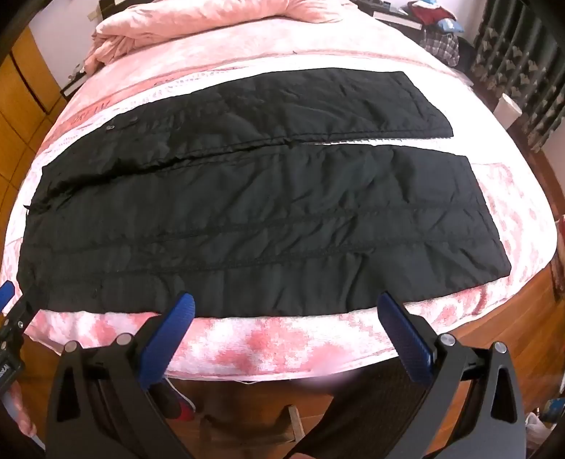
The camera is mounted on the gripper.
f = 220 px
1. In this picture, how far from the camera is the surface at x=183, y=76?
37.7 cm
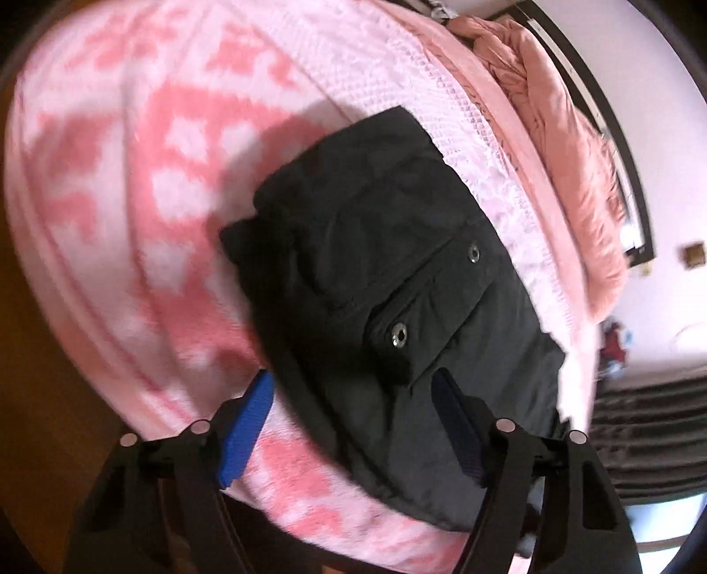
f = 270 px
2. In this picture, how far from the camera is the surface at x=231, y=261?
12.5 cm
